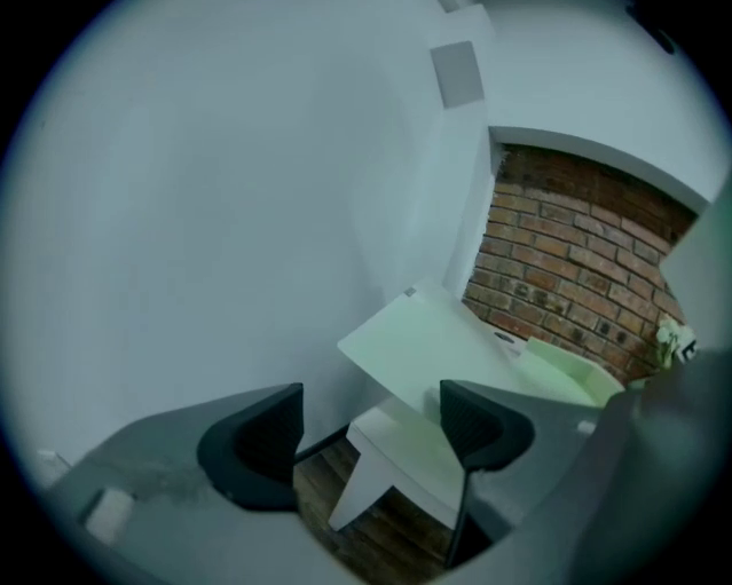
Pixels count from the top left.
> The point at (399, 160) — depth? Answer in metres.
0.38 m.
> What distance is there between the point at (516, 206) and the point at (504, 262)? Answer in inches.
8 in.
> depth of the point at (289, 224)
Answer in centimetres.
29 cm.
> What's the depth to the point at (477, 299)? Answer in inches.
22 in.
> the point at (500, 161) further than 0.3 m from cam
Yes.
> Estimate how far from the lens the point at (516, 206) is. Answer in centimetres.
45 cm.
